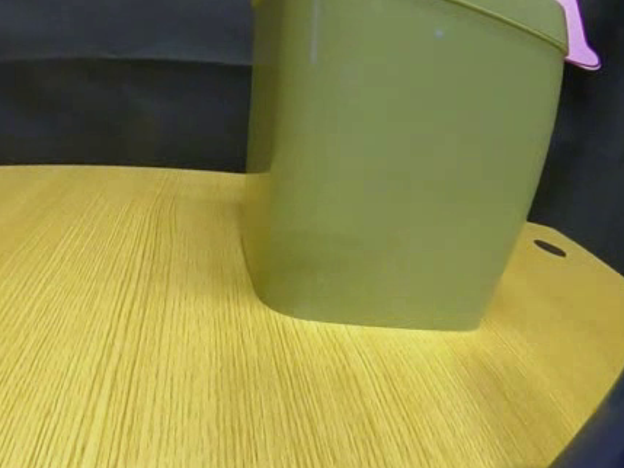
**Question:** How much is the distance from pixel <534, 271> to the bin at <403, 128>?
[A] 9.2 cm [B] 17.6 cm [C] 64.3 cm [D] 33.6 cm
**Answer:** [D]

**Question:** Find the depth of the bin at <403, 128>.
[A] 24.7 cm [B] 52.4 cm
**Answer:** [A]

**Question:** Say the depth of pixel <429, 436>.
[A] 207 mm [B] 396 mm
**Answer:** [A]

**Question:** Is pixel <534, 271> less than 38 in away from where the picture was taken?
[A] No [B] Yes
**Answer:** [B]

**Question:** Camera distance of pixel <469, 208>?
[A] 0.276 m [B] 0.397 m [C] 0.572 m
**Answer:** [A]

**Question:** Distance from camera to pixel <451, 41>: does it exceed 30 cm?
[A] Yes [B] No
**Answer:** [B]

